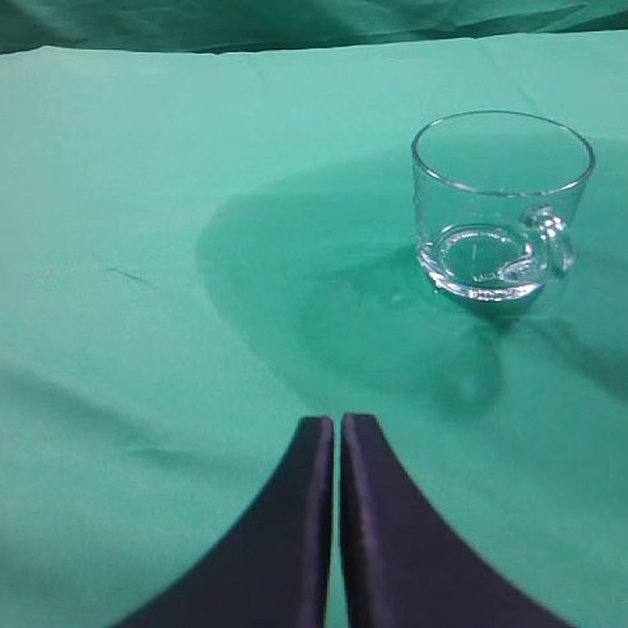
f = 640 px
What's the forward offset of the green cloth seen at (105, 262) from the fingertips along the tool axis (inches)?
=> About 10.4 in along the axis.
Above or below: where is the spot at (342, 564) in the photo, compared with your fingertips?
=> The spot at (342, 564) appears below the fingertips in the photo.
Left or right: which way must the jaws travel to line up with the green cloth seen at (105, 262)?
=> Left, no doubt.
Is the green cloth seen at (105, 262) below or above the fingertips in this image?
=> In the image, the green cloth seen at (105, 262) is above the fingertips.
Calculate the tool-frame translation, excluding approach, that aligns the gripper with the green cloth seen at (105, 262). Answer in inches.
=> Move the gripper 5.3 in to the left and 1.7 in down.
